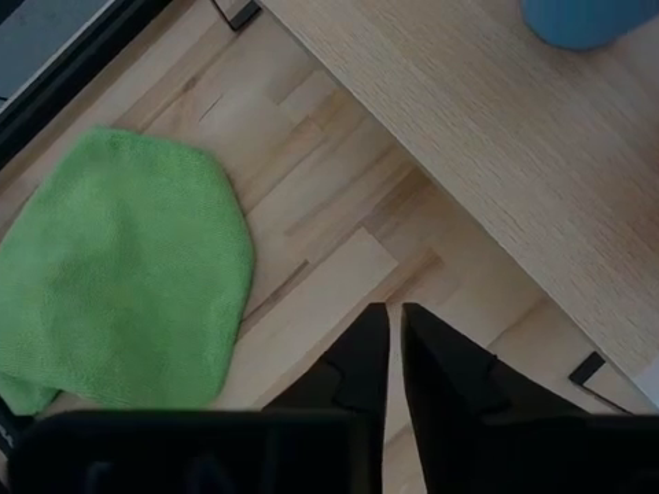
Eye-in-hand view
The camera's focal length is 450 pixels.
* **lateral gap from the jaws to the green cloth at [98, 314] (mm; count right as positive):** -198
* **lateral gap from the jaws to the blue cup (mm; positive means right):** 78
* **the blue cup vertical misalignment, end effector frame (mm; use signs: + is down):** -80
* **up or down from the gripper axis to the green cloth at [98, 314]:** down
